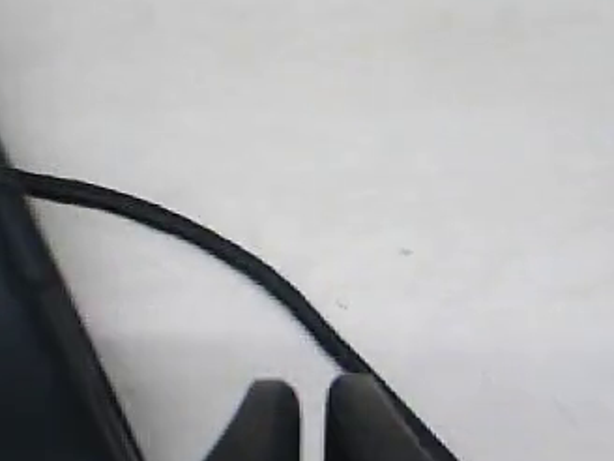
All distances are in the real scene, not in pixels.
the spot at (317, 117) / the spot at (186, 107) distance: 1.7 inches.
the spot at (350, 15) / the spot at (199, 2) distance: 2.0 inches.
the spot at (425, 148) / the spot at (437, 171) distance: 0.3 inches.
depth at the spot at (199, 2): 11.9 inches.
